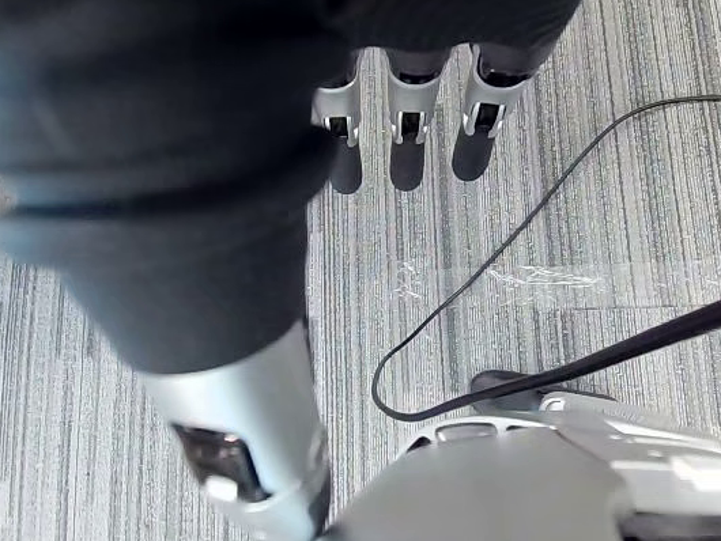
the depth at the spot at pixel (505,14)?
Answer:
7.0 cm
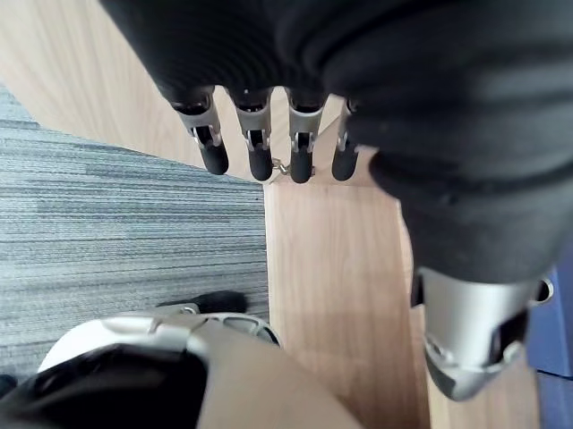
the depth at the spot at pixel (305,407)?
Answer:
11.5 cm
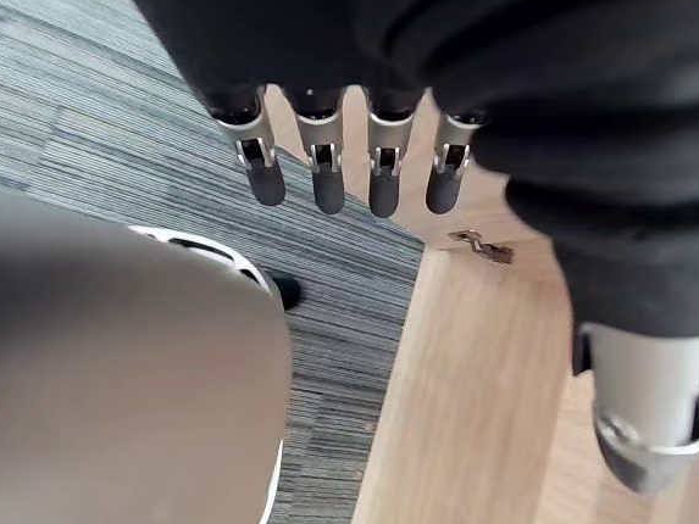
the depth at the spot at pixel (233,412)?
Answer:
10.5 cm
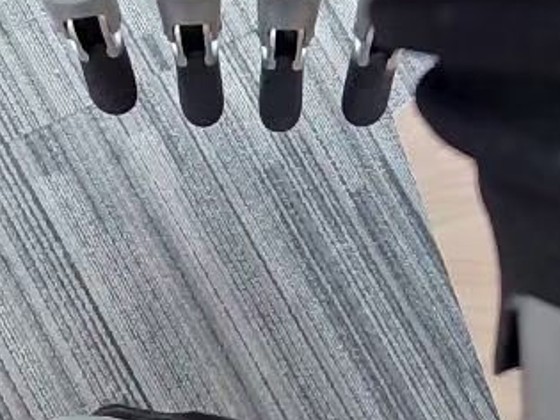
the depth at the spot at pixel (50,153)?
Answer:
56.9 cm
